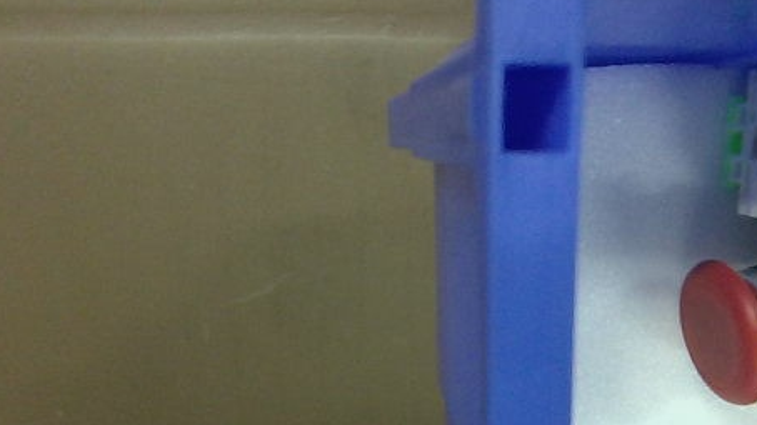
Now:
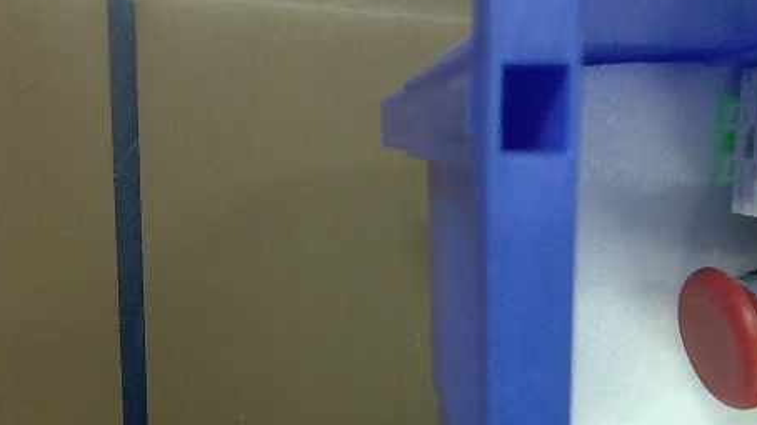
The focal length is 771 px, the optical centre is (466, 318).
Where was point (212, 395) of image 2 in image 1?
[30, 393]
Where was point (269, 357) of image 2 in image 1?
[76, 354]
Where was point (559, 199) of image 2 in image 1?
moved
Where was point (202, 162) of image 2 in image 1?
out of view
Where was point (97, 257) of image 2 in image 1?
out of view
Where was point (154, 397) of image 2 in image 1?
out of view
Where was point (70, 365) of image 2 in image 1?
out of view
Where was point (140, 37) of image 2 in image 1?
out of view
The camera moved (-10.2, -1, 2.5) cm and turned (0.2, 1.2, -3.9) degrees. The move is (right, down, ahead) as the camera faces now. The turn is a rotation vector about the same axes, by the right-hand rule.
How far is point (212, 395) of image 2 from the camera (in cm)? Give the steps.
In image 1: (30, 393)
Lens distortion: small
With the camera's turn undone = (30, 393) rotated by (-0.2, -1.2, 3.9) degrees = (4, 366)
Shift in x = 4 - 212 = -208 px
Pixels from centre = 4 - 466 = -462 px
Depth = (focal length × move right - pixels from centre × move ahead) / shift = (771 × (-10.2) - (-462) × 2.5) / (-208) = (-7864.2 - (-1155)) / (-208) = -6709.2 / (-208) = 32.3 cm
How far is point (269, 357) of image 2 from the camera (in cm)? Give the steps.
In image 1: (76, 354)
Lens distortion: small
With the camera's turn undone = (76, 354) rotated by (-0.2, -1.2, 3.9) degrees = (54, 330)
Shift in x = 54 - 269 = -215 px
Pixels from centre = 54 - 466 = -412 px
Depth = (focal length × move right - pixels from centre × move ahead) / shift = (771 × (-10.2) - (-412) × 2.5) / (-215) = (-7864.2 - (-1030)) / (-215) = -6834.2 / (-215) = 31.8 cm
